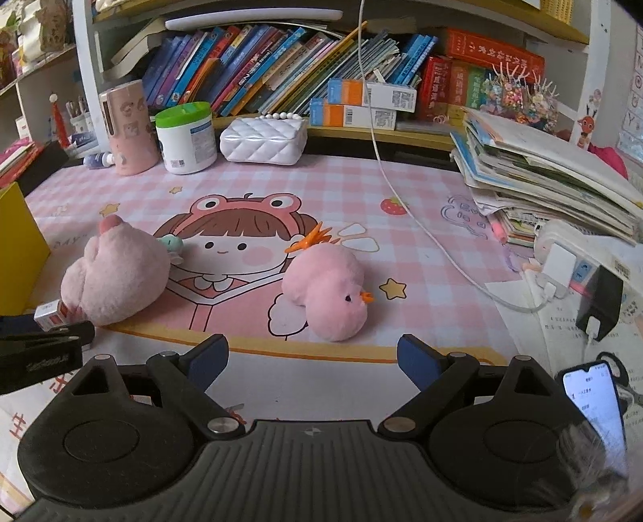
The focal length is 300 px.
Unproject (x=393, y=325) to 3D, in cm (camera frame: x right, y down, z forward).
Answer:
(6.8, 4.8, 23.5)

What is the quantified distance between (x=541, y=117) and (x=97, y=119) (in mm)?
866

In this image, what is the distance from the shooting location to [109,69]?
16.12 inches

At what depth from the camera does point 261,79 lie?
470 millimetres

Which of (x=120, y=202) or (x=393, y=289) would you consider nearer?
(x=393, y=289)

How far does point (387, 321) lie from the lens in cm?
23.8

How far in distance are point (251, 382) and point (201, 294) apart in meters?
0.099

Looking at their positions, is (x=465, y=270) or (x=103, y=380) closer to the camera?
(x=103, y=380)

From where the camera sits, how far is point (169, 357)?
89mm

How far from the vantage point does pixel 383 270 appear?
0.281 meters

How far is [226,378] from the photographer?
200 millimetres

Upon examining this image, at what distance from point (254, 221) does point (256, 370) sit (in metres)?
0.182

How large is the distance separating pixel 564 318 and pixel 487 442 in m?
0.279

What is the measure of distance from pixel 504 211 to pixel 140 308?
0.406m

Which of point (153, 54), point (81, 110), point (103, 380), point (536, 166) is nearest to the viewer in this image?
point (103, 380)

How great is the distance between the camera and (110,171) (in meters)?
0.467

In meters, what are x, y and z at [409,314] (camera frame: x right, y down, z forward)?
(0.084, 0.041, 0.242)

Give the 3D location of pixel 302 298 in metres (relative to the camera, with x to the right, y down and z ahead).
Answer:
(-0.006, 0.025, 0.232)

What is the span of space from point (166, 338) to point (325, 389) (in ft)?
0.441

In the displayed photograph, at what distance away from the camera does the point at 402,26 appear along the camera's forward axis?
401mm

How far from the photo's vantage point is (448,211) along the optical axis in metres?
0.357

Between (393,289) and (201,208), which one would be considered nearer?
(393,289)

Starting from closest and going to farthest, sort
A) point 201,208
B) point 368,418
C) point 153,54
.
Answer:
point 368,418, point 201,208, point 153,54
